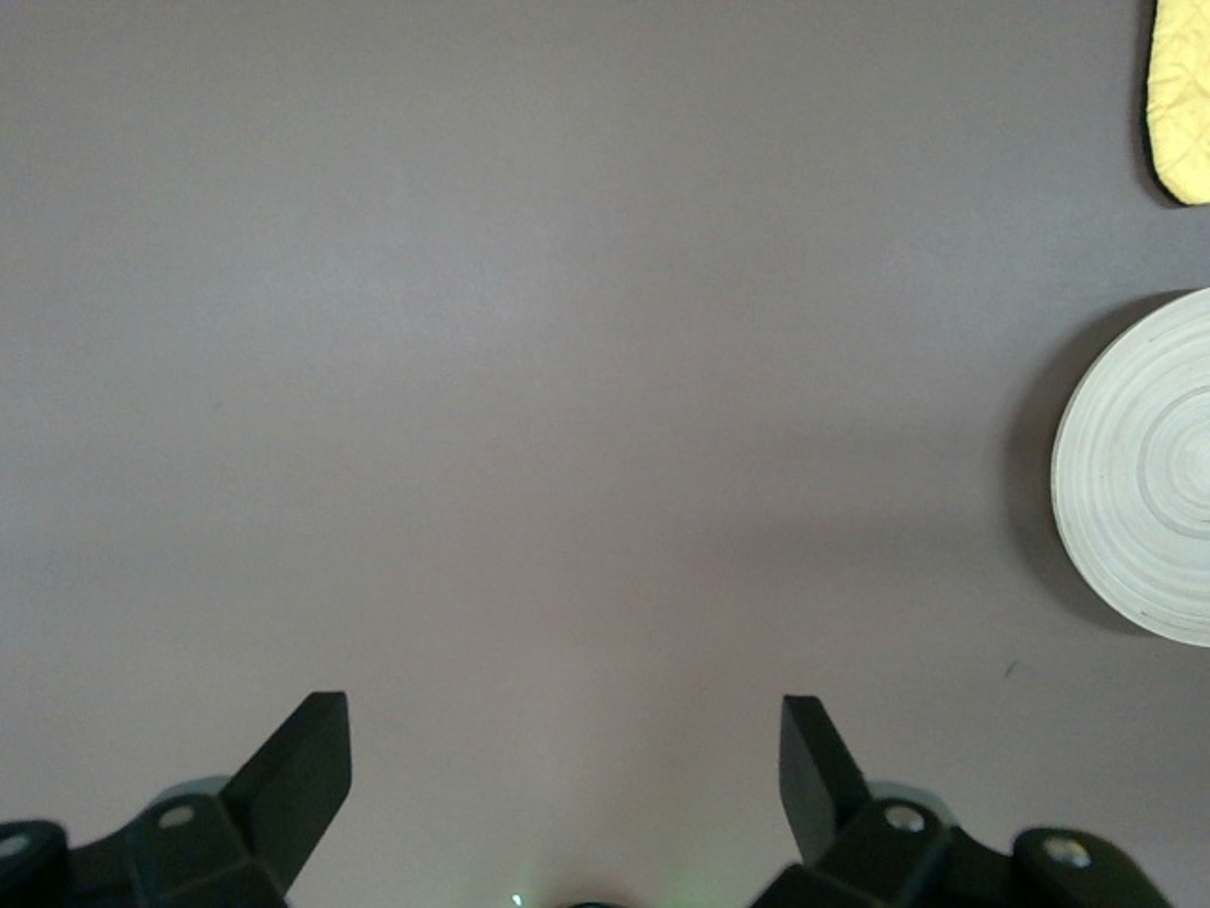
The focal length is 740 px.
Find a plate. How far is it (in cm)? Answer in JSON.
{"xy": [1131, 445], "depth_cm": 60.8}
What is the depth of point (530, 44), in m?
0.599
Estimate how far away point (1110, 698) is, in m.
0.663
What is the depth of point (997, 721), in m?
0.672
